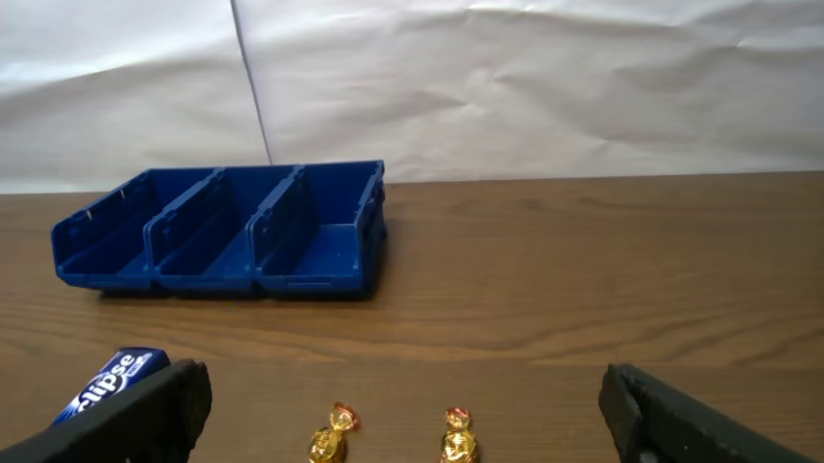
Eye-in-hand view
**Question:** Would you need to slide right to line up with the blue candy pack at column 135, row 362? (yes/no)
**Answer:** No

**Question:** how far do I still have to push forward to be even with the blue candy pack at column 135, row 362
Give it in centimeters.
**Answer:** About 15cm.

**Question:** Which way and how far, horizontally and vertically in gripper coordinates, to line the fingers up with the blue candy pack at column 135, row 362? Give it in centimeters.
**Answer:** Left: 21cm, down: 16cm.

